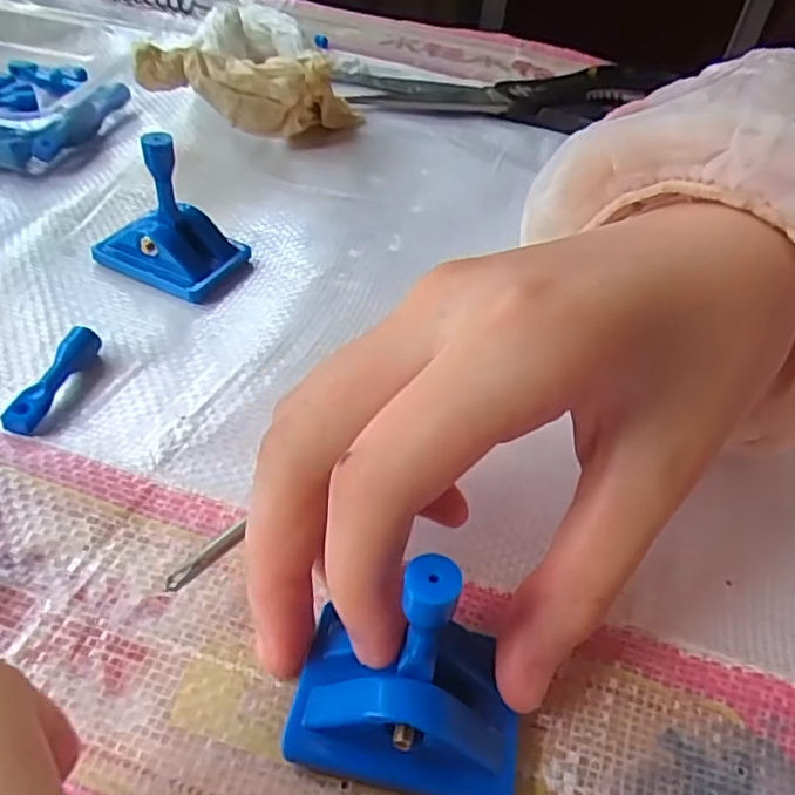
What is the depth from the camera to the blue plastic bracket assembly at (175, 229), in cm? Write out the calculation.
Edge pixels: (145, 134), (204, 302)
Physical span parallel to the image plane ≈ 5.9 cm
Span in pixels = √((204 - 145)² + (302 - 134)²) = 178 px
Focal length ≈ 710 px
Distance = focal length · physical span / span in pixels = 710 · 5.9 / 178 = 23.5 cm
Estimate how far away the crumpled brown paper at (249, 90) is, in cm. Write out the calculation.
Edge pixels: (142, 87), (341, 98)
Physical span parallel to the image plane ≈ 8.9 cm
Span in pixels = √((341 - 142)² + (98 - 87)²) = 199 px
Distance = focal length · physical span / span in pixels = 710 · 8.9 / 199 = 31.8 cm
